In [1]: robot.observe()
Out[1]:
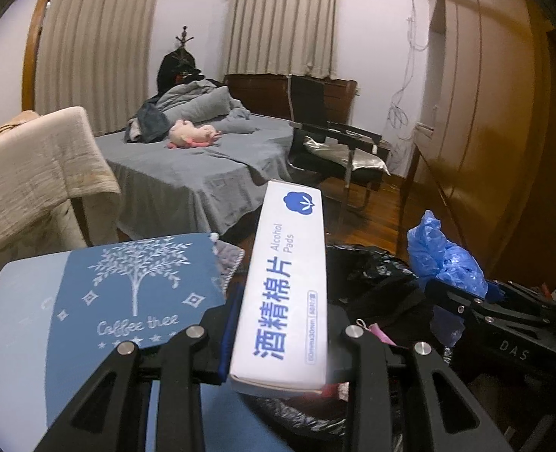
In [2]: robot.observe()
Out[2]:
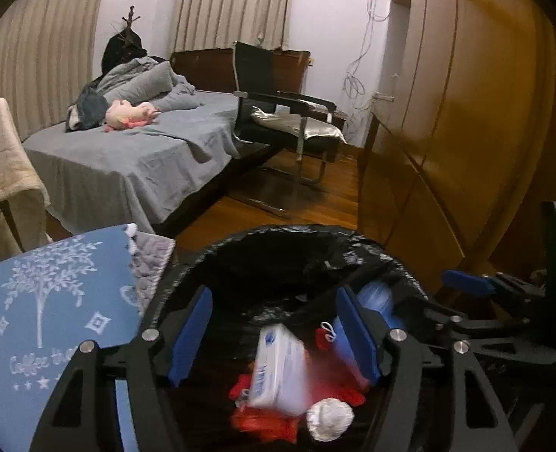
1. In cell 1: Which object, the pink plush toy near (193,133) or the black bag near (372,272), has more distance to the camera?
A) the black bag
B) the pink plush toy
B) the pink plush toy
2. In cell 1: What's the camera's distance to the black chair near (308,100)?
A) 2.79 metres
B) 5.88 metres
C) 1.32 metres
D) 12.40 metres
C) 1.32 metres
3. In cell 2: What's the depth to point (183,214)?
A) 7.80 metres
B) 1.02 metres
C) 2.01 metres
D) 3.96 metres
B) 1.02 metres
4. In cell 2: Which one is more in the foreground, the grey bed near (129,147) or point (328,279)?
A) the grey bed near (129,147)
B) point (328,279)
B) point (328,279)
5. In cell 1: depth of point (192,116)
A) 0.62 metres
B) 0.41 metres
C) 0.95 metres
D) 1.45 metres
D) 1.45 metres
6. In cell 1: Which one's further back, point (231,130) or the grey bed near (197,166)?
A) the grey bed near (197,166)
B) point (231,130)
B) point (231,130)
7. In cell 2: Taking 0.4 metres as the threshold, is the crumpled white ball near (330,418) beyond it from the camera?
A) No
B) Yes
A) No
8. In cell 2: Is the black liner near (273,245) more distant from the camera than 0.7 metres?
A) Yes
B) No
B) No
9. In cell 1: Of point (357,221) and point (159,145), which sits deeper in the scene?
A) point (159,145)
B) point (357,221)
B) point (357,221)
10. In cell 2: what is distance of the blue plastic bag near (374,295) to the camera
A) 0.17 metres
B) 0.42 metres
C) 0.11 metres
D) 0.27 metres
D) 0.27 metres
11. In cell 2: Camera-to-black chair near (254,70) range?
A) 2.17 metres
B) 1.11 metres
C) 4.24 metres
B) 1.11 metres
